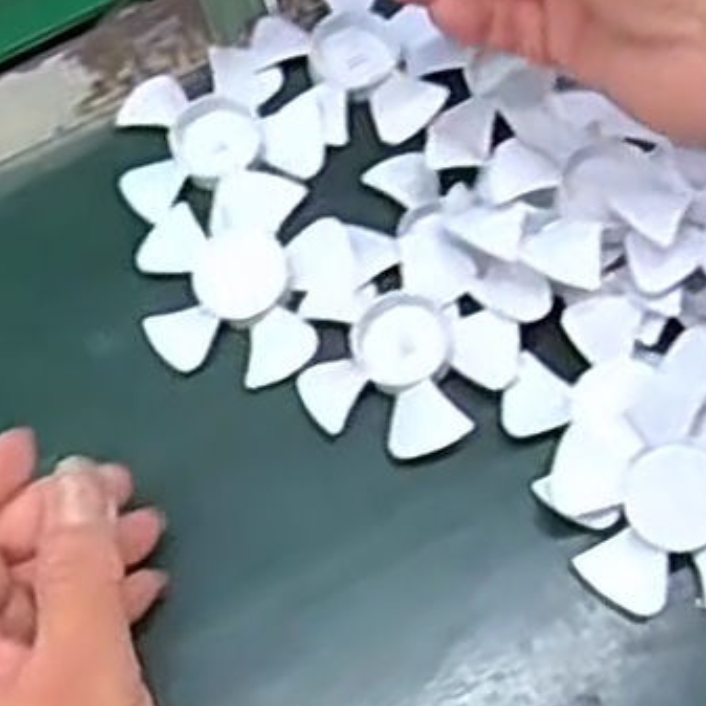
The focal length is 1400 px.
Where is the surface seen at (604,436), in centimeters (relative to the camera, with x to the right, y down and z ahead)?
(7.8, 2.6, 44.4)

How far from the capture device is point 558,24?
1.379ft

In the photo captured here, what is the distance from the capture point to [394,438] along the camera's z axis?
453 mm

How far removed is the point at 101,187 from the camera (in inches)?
19.10

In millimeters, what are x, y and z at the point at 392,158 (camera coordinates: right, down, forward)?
(14, -68, 482)

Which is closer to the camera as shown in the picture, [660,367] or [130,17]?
[660,367]

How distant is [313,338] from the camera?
462 mm

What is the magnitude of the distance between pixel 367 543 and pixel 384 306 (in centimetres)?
7.7

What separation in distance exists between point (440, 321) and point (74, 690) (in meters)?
0.176

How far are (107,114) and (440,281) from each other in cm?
13.7

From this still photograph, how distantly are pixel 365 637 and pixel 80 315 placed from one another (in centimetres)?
14.3

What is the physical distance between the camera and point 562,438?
1.463 feet

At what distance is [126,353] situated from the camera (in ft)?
1.542

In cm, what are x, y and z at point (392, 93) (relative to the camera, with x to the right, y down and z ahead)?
(1.4, -9.4, 50.2)

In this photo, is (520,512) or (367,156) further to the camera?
(367,156)

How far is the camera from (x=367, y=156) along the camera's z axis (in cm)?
49.6

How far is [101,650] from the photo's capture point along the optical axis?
35.2 centimetres

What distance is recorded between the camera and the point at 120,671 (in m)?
0.353

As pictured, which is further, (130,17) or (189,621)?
(130,17)

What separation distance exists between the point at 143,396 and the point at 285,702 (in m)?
0.108

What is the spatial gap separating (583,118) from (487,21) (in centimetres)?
6.1
